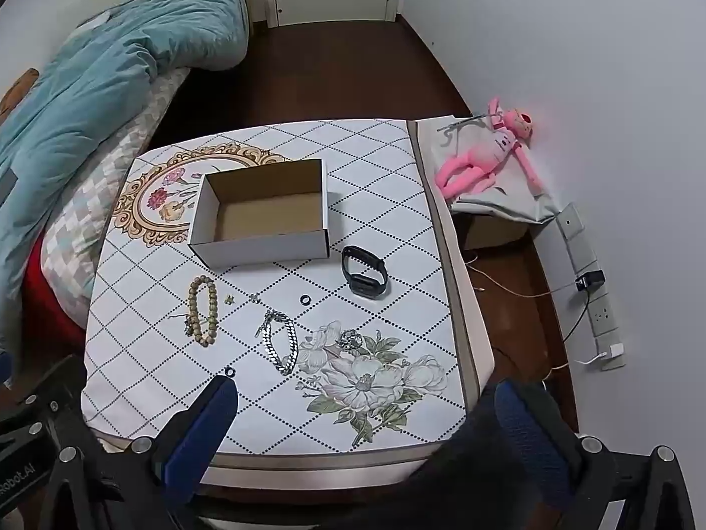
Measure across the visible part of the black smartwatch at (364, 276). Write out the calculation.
Physical size ≈ 6.2 cm
Edge pixels: (364, 249), (364, 297)
Apparent size = 297 − 249 = 48 px
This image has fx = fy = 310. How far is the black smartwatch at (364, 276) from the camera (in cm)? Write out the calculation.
Distance from the camera = focal length × physical size / apparent size = 310 × 6.2 / 48 = 40.0 cm
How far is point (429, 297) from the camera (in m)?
0.397
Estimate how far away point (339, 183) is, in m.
0.458
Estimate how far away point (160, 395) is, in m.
0.326
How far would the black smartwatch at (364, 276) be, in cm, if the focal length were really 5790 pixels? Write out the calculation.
Distance from the camera = focal length × physical size / apparent size = 5790 × 6.2 / 48 = 747.9 cm
